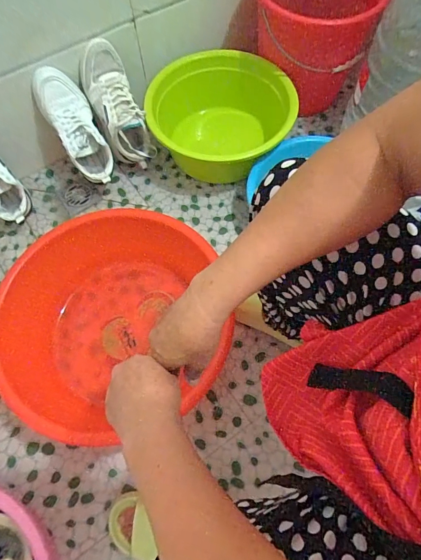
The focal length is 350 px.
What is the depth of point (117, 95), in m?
0.850
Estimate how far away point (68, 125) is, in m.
0.847
